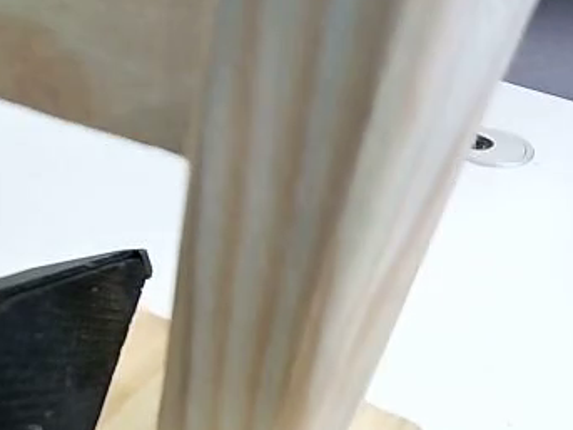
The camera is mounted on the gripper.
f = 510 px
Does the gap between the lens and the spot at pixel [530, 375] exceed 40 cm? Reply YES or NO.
NO
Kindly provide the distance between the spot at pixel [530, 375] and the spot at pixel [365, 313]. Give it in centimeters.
14.6
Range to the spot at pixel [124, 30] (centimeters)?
7.5
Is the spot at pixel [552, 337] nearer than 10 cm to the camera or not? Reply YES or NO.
NO
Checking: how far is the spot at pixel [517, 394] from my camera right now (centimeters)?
16.8
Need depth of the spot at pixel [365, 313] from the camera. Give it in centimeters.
6.2
